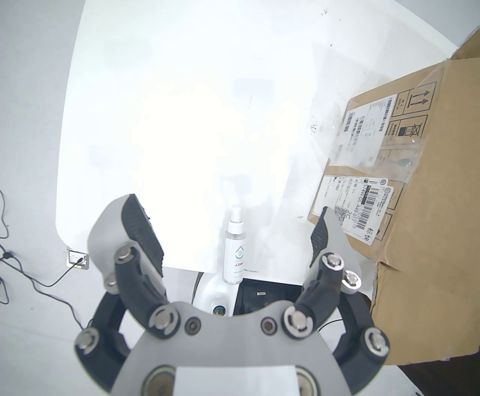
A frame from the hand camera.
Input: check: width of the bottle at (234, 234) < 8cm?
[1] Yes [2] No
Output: 1
